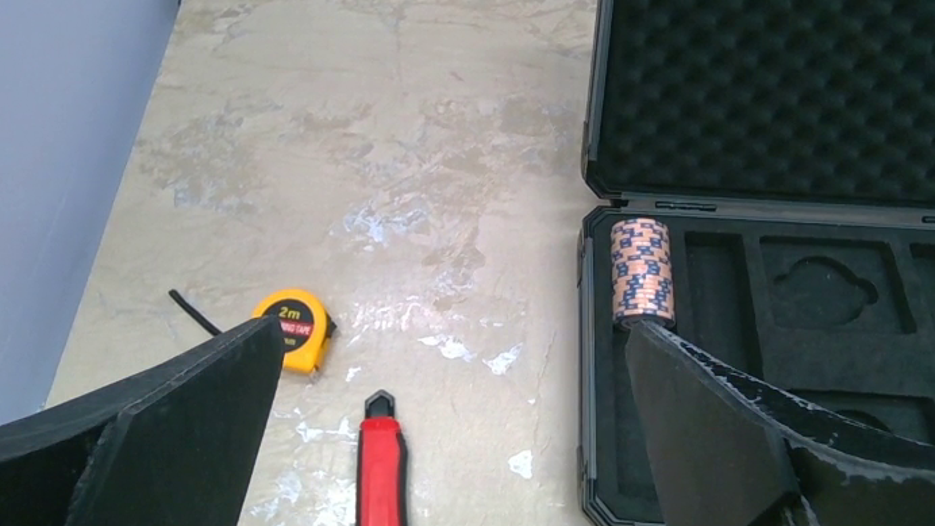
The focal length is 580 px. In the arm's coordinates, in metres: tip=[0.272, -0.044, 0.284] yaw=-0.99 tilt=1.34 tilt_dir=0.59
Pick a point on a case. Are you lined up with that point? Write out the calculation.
Case: at (815, 125)
Spot straight below the gripper: (479, 468)
Gap right in the picture ≈ 0.239 m
Gap up in the picture ≈ 0.217 m
Picture right, in the arm's axes = (cos(yaw), sin(yaw)) = (cos(-0.99), sin(-0.99)) = (0.549, -0.836)
Picture up, in the arm's axes = (-sin(yaw), cos(yaw)) = (0.836, 0.549)
Move = gap right · picture right + gap up · picture up = 0.239 · (0.549, -0.836) + 0.217 · (0.836, 0.549) = (0.313, -0.081) m
New position = tip + move = (0.272, -0.044) + (0.313, -0.081) = (0.585, -0.125) m
Length of the move = √(0.313² + (-0.081)²) = 0.323 m
Lined up (within 0.02 m)? 0.323 ≥ 0.02, so no
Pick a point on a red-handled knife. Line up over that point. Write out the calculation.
Red-handled knife: at (381, 468)
Spot straight below the gripper: (479, 468)
Gap right in the picture ≈ -0.062 m
Gap up in the picture ≈ -0.002 m
Picture right, in the arm's axes = (cos(yaw), sin(yaw)) = (cos(-0.99), sin(-0.99)) = (0.549, -0.836)
Picture up, in the arm's axes = (-sin(yaw), cos(yaw)) = (0.836, 0.549)
Move = gap right · picture right + gap up · picture up = -0.062 · (0.549, -0.836) + (-0.002) · (0.836, 0.549) = (-0.036, 0.051) m
New position = tip + move = (0.272, -0.044) + (-0.036, 0.051) = (0.236, 0.007) m
Length of the move = √((-0.036)² + 0.051²) = 0.062 m
Lined up before the move (within 0.02 m)? 0.062 ≥ 0.02, so no
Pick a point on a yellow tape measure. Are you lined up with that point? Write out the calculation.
Yellow tape measure: at (295, 306)
Spot straight below the gripper: (479, 468)
Gap right in the picture ≈ -0.133 m
Gap up in the picture ≈ 0.105 m
Picture right, in the arm's axes = (cos(yaw), sin(yaw)) = (cos(-0.99), sin(-0.99)) = (0.549, -0.836)
Picture up, in the arm's axes = (-sin(yaw), cos(yaw)) = (0.836, 0.549)
Move = gap right · picture right + gap up · picture up = -0.133 · (0.549, -0.836) + 0.105 · (0.836, 0.549) = (0.015, 0.169) m
New position = tip + move = (0.272, -0.044) + (0.015, 0.169) = (0.287, 0.125) m
Length of the move = √(0.015² + 0.169²) = 0.170 m
Lined up (within 0.02 m)? 0.170 ≥ 0.02, so no
